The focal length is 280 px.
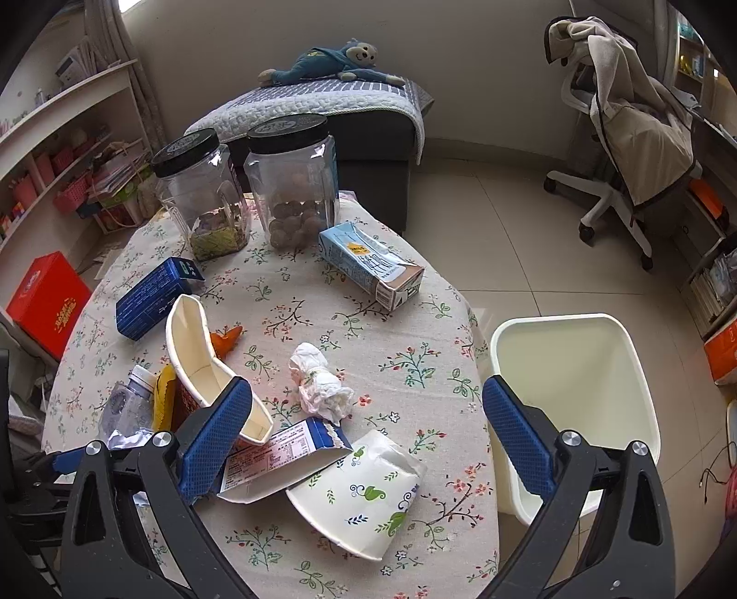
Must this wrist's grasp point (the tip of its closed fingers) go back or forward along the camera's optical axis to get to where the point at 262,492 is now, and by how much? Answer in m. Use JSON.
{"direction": "forward", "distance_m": 0.024}

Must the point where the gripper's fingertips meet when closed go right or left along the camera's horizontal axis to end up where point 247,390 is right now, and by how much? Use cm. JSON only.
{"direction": "left", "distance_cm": 5.1}

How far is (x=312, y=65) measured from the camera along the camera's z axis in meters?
0.611

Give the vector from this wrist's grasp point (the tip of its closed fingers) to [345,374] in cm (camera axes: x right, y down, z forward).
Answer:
(-2.2, 3.1, 12.7)

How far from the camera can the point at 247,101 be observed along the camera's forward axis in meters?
0.537

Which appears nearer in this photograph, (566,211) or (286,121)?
(286,121)

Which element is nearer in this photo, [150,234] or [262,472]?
[262,472]

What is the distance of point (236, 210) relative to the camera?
34.2 centimetres

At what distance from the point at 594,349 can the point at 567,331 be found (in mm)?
73

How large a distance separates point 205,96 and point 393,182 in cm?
101.1

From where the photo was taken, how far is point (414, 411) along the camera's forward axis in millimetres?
232

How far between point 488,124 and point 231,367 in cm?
125.5

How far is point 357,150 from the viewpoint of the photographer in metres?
0.529

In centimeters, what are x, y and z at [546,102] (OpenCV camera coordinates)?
(76.5, -85.6, 81.1)

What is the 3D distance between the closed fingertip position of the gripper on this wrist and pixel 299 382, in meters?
0.120

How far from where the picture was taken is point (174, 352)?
0.516 feet

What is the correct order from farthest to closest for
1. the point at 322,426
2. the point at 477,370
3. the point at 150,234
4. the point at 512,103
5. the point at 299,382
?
the point at 512,103 → the point at 150,234 → the point at 477,370 → the point at 299,382 → the point at 322,426

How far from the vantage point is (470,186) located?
0.949 meters

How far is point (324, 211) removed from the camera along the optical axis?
32.4cm

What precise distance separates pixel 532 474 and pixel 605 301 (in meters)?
0.847

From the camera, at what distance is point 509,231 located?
2.587ft

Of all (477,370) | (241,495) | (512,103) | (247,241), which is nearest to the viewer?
(241,495)

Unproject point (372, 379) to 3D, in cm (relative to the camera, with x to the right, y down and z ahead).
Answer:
(0.4, 7.1, 25.2)

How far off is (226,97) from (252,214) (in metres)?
0.946

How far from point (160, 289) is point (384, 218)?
0.536m

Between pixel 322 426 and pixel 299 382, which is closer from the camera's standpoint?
pixel 322 426

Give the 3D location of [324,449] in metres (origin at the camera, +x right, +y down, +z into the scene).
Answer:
(-0.029, 0.098, 0.168)
